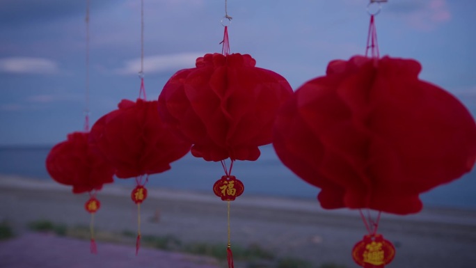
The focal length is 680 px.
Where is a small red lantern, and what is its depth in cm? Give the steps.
Location: (137, 144)
Opposite edges: (126, 99), (137, 253)
Size in the image = √((137 − 126)² + (253 − 99)²) = 154 px
Actual size ≈ 36.4 cm
Distance from the camera = focal length × actual size ÷ size in the image = 680 × 36.4 ÷ 154 = 160.7 cm
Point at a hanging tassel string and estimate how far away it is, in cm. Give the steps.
Location: (138, 200)
Opposite edges: (136, 254), (141, 175)
Size in the image = √((141 − 136)² + (254 − 175)²) = 79 px
Actual size ≈ 19.7 cm
Distance from the camera = focal length × actual size ÷ size in the image = 680 × 19.7 ÷ 79 = 169.6 cm
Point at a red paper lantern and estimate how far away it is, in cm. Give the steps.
Location: (224, 106)
Opposite edges: (159, 108), (291, 95)
Size in the image = √((291 − 159)² + (108 − 95)²) = 133 px
Actual size ≈ 26.8 cm
Distance from the camera = focal length × actual size ÷ size in the image = 680 × 26.8 ÷ 133 = 137.0 cm
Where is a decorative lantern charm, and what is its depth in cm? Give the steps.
Location: (228, 188)
Opposite edges: (213, 188), (243, 187)
Size in the image = √((243 − 213)² + (188 − 187)²) = 30 px
Actual size ≈ 6.3 cm
Distance from the camera = focal length × actual size ÷ size in the image = 680 × 6.3 ÷ 30 = 142.8 cm
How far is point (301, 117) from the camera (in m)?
1.126
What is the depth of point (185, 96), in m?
1.384
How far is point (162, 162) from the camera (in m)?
1.622
